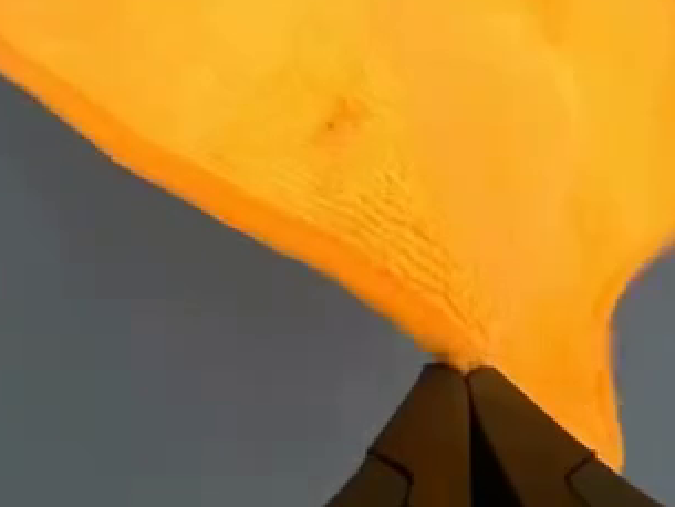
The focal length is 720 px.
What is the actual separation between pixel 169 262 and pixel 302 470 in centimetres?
11.2

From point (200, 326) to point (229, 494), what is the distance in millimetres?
78

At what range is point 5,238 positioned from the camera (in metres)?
0.31

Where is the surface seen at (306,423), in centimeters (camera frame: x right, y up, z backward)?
(-1.4, -7.8, -32.8)

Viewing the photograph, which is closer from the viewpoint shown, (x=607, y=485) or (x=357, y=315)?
(x=607, y=485)

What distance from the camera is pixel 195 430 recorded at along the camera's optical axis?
322 millimetres

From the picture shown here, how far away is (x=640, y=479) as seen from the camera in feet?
1.15

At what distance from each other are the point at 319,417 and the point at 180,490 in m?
0.07

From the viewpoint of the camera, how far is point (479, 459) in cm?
8.0

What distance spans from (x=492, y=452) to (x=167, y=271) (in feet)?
0.86

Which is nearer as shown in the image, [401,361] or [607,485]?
[607,485]

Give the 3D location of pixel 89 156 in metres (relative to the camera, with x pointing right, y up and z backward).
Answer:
(-0.106, 0.042, -0.316)

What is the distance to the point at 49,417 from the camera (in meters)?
0.32

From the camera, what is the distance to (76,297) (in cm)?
31.7

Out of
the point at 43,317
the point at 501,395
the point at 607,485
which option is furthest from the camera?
the point at 43,317

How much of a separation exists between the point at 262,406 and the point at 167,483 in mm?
54

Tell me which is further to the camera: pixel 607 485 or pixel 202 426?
pixel 202 426

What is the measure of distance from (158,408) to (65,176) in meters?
0.11

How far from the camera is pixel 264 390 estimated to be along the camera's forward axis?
0.33 metres

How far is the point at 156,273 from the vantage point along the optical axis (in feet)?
1.05

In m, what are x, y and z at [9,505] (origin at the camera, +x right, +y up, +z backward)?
(-0.141, -0.109, -0.313)

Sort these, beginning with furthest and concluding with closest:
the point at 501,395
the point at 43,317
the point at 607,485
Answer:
the point at 43,317 > the point at 501,395 > the point at 607,485

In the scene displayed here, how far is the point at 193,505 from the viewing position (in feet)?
1.06
